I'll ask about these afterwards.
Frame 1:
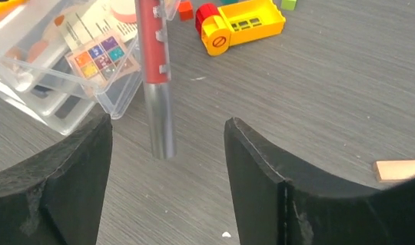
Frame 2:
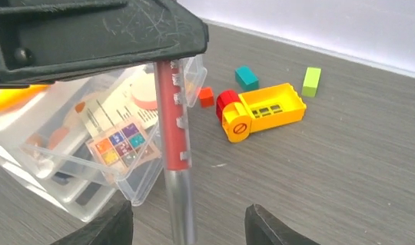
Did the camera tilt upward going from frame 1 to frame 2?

yes

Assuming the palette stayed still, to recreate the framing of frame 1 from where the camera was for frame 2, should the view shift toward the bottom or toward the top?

toward the bottom

